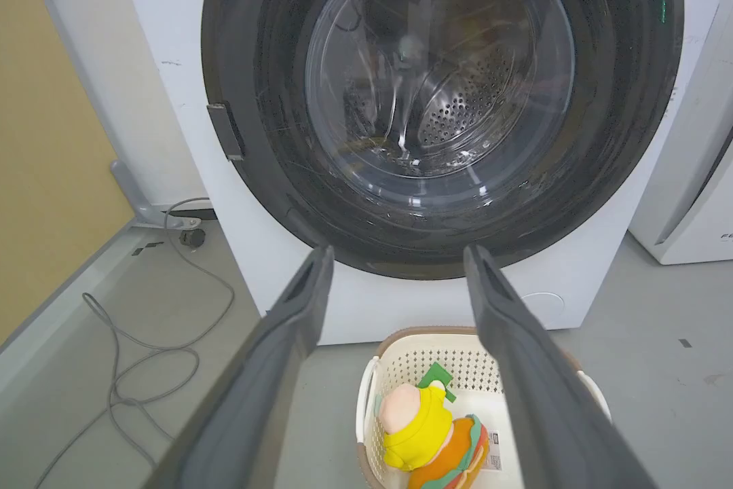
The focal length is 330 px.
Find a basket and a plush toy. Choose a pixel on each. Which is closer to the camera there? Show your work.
Basket: at (416, 347), depth ~ 52.4 cm
Plush toy: at (437, 445), depth ~ 43.8 cm
Depths: 43.8 < 52.4
Closer to the camera: plush toy
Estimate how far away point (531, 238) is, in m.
0.453
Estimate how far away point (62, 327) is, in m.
0.759
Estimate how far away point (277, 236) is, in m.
0.481
